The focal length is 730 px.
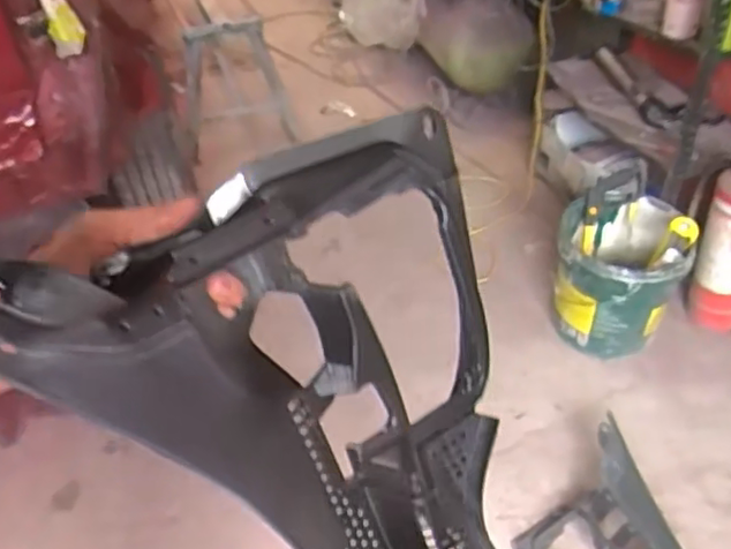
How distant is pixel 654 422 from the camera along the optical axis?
61.58 inches

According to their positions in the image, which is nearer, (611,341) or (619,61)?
(611,341)

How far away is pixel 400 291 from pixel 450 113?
954 mm

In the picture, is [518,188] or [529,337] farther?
[518,188]

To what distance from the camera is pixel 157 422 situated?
1.187ft

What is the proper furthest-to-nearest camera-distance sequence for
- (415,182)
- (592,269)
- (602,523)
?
(592,269) → (602,523) → (415,182)

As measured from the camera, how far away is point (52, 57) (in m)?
1.471

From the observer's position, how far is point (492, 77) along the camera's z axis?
2622 mm

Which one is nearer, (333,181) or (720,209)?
(333,181)

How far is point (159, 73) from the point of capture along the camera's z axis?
1.745 m

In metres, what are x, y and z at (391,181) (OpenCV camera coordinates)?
(0.017, -0.061, 0.480)

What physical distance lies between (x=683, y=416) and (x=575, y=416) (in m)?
0.221

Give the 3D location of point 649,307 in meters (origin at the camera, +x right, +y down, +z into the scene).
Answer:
(0.656, 0.076, 1.695)

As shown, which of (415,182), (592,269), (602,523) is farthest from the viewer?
(592,269)

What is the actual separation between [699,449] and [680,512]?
0.521 ft

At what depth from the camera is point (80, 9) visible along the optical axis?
1440mm

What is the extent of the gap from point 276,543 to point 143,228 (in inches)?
45.95

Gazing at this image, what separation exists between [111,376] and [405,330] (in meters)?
1.556

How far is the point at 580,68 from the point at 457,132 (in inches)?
22.24

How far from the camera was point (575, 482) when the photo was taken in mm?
1513

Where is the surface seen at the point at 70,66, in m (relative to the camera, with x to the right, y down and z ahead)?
(-0.592, -0.418, 1.474)

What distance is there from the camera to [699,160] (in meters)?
1.714

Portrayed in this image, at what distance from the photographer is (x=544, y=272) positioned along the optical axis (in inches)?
77.86
